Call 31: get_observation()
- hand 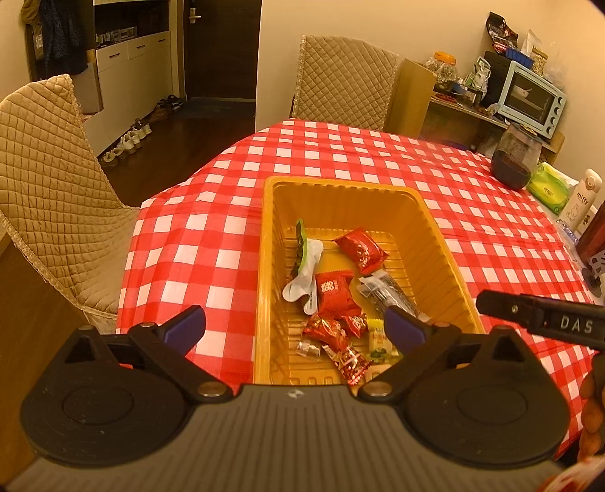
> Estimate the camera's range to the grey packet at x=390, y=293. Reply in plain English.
The camera is 29.1 centimeters from the grey packet at x=390, y=293.
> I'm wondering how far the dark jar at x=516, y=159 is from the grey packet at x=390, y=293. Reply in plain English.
Around 57.7 centimeters.
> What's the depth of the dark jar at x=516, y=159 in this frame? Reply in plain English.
52.8 centimeters or so.
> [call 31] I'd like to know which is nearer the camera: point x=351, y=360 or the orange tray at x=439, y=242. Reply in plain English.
That's point x=351, y=360.
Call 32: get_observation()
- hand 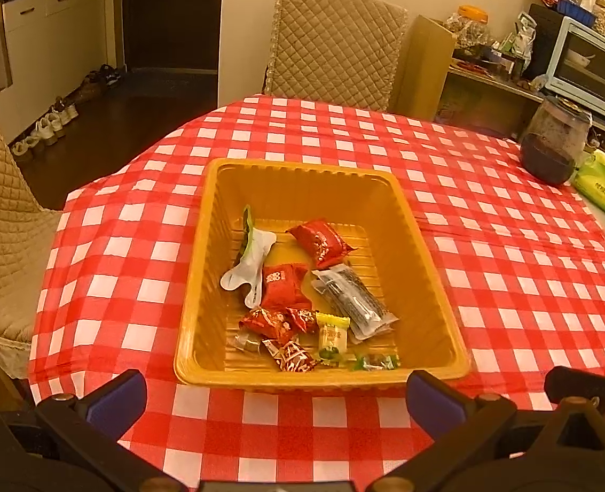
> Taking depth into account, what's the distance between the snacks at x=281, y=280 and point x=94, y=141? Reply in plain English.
It's about 212.5 centimeters.
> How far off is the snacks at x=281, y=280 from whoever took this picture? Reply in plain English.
I'd estimate 36.4 centimeters.
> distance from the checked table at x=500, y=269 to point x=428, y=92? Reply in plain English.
Best guess: 93.9 centimeters.
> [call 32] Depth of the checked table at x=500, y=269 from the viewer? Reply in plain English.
The checked table at x=500, y=269 sits about 46.7 centimeters away.
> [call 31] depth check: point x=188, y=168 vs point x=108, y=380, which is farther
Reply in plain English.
Point x=188, y=168 is further.
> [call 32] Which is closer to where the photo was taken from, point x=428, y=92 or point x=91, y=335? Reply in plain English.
That's point x=91, y=335.
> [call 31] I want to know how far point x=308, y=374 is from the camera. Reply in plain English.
Its depth is about 24.7 centimeters.
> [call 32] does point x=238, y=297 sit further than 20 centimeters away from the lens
Yep.
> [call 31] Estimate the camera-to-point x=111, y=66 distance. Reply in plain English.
149.8 centimeters.
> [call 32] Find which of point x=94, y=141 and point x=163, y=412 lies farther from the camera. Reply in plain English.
Farther: point x=94, y=141
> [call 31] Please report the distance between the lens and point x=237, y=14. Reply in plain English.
The camera is 213.4 centimeters from point x=237, y=14.
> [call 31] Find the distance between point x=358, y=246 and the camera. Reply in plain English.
I'd estimate 33.6 centimeters.
